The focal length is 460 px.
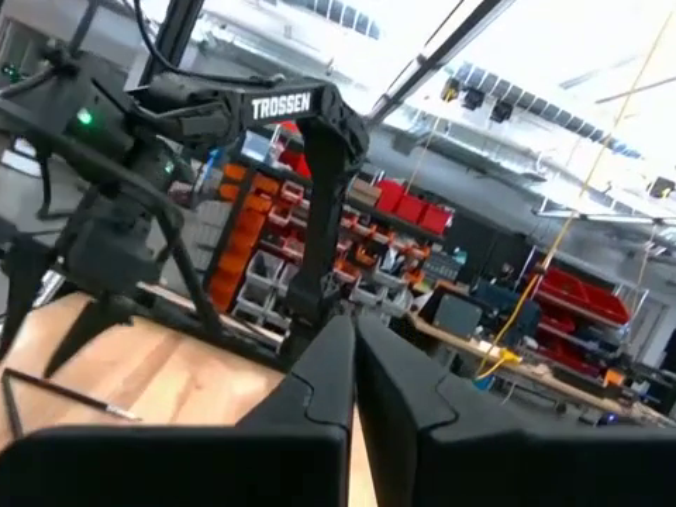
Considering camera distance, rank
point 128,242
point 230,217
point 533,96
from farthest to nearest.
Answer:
point 533,96 → point 230,217 → point 128,242

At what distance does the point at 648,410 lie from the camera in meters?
2.658

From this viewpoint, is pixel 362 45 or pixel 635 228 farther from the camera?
pixel 635 228

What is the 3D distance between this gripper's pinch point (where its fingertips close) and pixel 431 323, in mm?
2321

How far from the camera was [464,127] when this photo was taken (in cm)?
454.4

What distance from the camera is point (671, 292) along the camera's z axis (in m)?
4.989

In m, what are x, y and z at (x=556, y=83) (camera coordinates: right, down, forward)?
(1.882, -1.466, 4.080)

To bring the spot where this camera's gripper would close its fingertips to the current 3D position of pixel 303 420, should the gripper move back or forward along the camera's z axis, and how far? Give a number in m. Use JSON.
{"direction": "back", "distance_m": 0.050}

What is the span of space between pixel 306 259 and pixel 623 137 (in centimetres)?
443.9

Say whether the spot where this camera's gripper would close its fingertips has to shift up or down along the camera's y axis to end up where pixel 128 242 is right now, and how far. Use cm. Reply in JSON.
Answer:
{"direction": "up", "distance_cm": 2.7}

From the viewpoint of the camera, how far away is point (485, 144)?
15.142 feet

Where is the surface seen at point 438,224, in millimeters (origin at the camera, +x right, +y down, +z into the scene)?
(495, -143, 2316)

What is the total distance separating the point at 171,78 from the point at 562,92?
4.395m

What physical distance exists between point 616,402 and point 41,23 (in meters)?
5.766

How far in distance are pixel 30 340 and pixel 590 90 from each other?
14.868 feet

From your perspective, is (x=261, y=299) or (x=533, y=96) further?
(x=533, y=96)

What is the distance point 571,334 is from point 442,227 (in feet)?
7.343

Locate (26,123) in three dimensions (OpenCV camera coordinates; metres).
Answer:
(-0.206, -0.086, 0.286)

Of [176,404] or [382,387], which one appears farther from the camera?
[176,404]

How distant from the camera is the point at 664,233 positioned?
190.75 inches

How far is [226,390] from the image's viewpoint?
582 mm

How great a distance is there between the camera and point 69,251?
1.055ft

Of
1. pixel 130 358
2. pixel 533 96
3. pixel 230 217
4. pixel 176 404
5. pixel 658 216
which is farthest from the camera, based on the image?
pixel 658 216

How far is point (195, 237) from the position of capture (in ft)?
9.185

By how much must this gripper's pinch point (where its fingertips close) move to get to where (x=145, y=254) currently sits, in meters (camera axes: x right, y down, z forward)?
(-0.145, -0.019, 0.218)

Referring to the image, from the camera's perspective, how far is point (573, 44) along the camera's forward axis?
356.0cm

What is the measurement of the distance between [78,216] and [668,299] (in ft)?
19.425
